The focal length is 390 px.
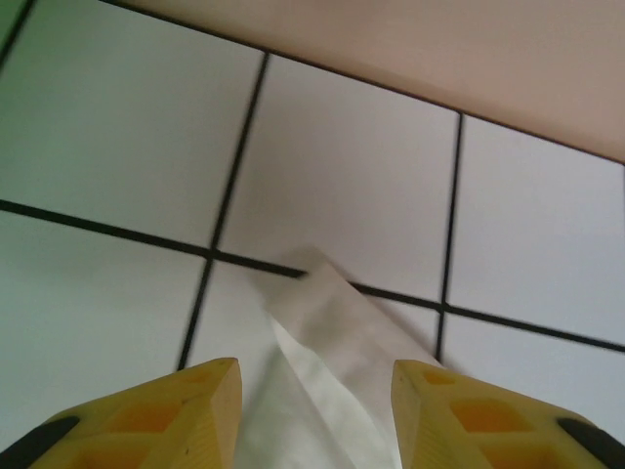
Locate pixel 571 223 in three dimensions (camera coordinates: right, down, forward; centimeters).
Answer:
(12.9, -0.7, 19.0)

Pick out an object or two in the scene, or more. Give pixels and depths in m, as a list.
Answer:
- tiles (332, 176): 0.170 m

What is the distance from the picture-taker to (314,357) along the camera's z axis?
15.0 cm

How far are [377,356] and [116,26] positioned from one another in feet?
0.583

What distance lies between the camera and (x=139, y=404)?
71 mm

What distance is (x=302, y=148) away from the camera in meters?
0.170

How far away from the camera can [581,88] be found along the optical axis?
6.52 inches

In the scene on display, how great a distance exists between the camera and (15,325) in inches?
5.20

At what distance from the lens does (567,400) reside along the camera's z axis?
0.167m

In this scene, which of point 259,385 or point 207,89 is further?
point 207,89

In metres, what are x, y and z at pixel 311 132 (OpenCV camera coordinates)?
(0.000, -0.047, 0.172)

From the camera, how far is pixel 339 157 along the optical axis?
0.565ft

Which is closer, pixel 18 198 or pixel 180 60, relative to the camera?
pixel 18 198

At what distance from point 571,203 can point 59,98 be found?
0.783 ft

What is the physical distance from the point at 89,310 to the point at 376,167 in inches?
5.08

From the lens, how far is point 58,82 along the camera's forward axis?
155 millimetres

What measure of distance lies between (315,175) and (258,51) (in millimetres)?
65
